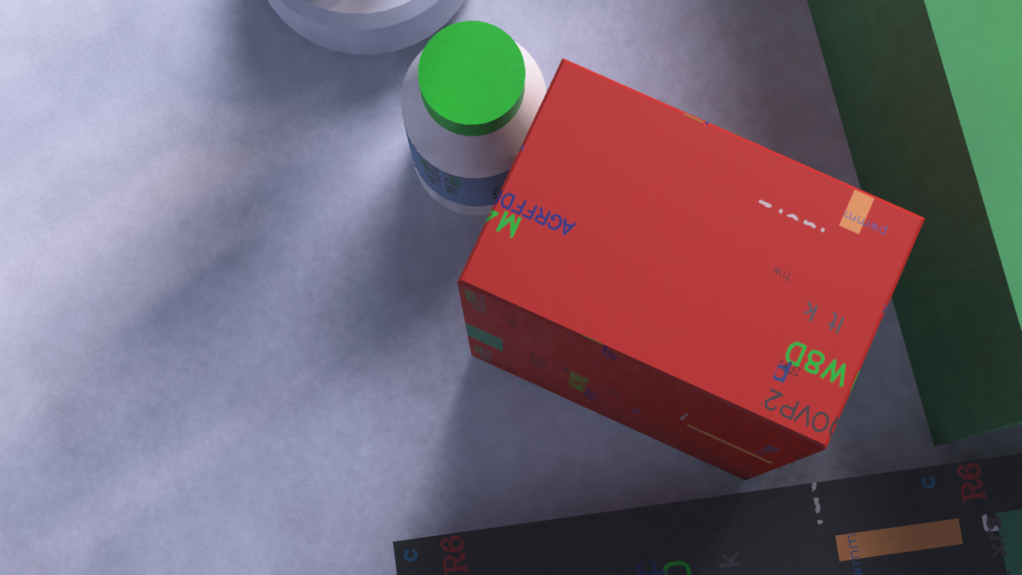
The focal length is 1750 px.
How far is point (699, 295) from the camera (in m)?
0.422
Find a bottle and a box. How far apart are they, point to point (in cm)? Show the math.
Bottle: pixel (469, 113), depth ~ 48.6 cm
Box: pixel (681, 277), depth ~ 42.3 cm
Difference in the image plane ~ 7.0 cm
Depth difference = 48.6 - 42.3 = 6.3 cm
Total distance = sqrt(difference in the image plane**2 + depth difference**2) = sqrt(7.0**2 + 6.3**2) = 9.4 cm
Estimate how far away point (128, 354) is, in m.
0.569
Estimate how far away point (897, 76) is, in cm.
50.5
